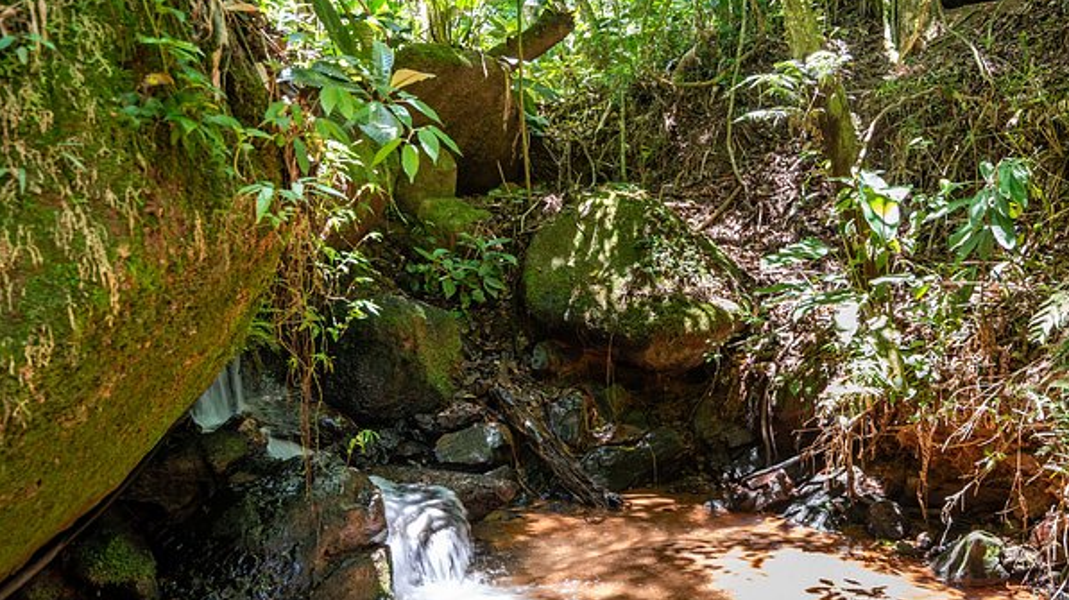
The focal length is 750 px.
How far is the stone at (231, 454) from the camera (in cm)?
318.6
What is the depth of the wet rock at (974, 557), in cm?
358.9
